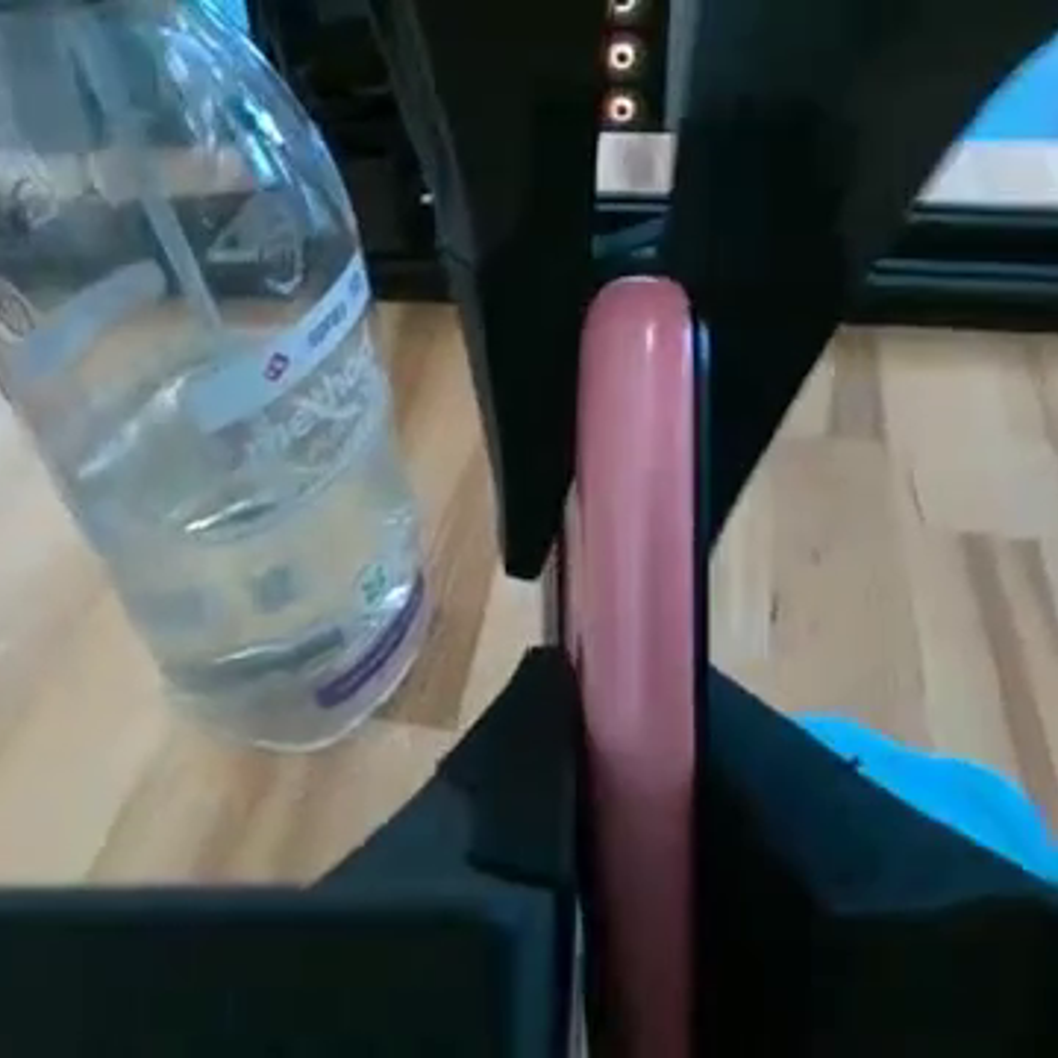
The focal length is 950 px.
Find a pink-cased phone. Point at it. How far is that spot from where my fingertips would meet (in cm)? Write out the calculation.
Where the fingertips would meet: at (623, 704), depth ~ 11.0 cm
Pink-cased phone: at (630, 542), depth ~ 8.2 cm
Forward = object depth - fingertip depth = 8.2 - 11.0 = -2.8 cm
Right of the fingertips ~ -0.2 cm
Down from the fingertips ~ -1.9 cm
Total distance = sqrt(forward**2 + right**2 + down**2) = sqrt((-2.8)**2 + (-0.2)**2 + (-1.9)**2) = 3.4 cm
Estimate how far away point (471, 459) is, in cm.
35.4
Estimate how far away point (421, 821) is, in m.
0.07
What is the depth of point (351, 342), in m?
0.21
